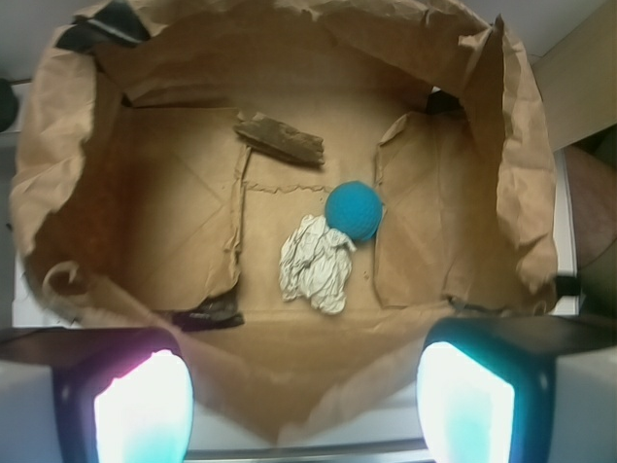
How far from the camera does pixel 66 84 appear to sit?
0.416 feet

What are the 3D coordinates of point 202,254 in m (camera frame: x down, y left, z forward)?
(0.016, 0.076, 0.227)

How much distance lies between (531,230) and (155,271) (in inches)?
8.94

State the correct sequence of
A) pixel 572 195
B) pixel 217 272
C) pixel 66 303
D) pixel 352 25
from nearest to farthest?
pixel 66 303 → pixel 352 25 → pixel 217 272 → pixel 572 195

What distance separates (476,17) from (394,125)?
89mm

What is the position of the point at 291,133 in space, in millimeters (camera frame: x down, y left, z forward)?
(-71, 12, 232)

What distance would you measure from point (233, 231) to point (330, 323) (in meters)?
0.10

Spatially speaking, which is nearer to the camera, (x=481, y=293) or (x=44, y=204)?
(x=44, y=204)

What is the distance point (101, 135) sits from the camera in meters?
0.20

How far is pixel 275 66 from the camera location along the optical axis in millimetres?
231

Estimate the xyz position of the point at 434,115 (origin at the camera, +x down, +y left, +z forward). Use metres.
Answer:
(-0.090, -0.097, 0.248)

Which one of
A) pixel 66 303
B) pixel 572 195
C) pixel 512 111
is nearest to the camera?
pixel 66 303

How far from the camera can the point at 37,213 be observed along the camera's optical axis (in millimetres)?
111

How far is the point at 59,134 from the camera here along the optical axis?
0.420ft

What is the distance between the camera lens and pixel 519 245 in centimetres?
14.7

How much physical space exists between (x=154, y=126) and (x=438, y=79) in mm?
199

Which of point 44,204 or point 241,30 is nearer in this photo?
point 44,204

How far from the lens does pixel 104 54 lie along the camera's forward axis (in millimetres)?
169

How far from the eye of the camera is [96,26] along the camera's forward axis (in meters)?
0.13

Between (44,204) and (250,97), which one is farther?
(250,97)

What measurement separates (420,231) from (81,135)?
0.729ft

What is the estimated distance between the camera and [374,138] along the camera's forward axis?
0.25 meters
